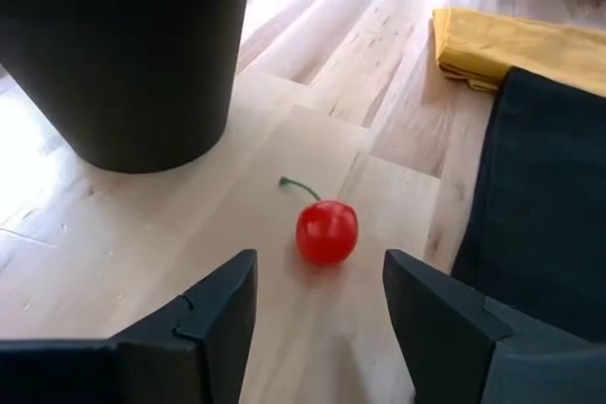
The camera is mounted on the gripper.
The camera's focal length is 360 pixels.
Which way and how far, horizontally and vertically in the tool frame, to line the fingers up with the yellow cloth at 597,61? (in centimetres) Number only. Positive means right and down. [+21.5, -6.5]
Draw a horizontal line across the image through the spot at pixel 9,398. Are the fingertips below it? no
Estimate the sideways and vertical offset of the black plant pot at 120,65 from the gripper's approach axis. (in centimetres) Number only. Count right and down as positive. [-6.7, -5.8]
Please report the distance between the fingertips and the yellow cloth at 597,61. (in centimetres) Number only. 29.6
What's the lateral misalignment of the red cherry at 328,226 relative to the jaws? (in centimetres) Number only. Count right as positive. +0.2
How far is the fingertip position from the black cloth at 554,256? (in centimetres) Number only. 10.4
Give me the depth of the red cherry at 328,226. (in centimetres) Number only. 13.3
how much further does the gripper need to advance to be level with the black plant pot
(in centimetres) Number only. 2.9
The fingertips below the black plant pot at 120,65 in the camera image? yes
